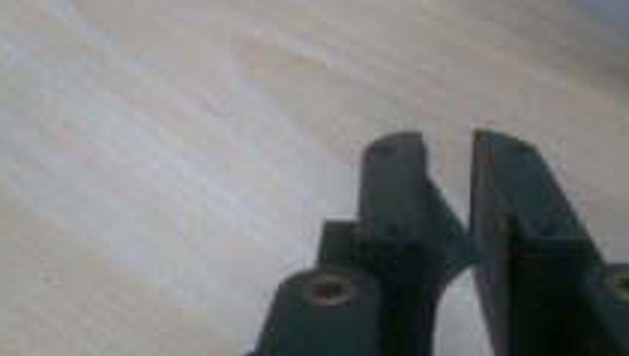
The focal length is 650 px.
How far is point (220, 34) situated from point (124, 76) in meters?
0.03

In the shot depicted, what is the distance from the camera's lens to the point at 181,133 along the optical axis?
0.16m

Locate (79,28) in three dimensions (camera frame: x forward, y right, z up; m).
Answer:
(0.183, -0.064, 0.041)

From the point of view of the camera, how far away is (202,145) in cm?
16.1

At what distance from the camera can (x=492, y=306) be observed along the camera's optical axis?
87 millimetres

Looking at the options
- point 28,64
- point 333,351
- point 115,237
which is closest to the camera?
point 333,351

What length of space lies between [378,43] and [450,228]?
0.294 feet

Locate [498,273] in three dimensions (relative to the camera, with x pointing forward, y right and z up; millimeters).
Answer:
(82, 24, -12)

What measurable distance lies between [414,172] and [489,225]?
13mm

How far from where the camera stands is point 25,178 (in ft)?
0.53

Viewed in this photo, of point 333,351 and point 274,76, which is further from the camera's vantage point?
point 274,76

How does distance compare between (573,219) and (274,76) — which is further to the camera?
(274,76)

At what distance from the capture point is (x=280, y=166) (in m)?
0.16

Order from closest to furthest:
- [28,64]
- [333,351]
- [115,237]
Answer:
[333,351]
[115,237]
[28,64]

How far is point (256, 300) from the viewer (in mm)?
141

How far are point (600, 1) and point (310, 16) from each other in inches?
3.07

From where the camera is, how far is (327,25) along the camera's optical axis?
0.574ft

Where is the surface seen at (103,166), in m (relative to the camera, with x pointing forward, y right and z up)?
(0.161, -0.050, 0.003)

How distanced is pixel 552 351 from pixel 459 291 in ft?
0.19

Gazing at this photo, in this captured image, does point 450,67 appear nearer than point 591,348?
No

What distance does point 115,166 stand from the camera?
0.16 meters

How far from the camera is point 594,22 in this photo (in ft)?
0.55

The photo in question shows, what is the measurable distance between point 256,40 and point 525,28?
72 mm
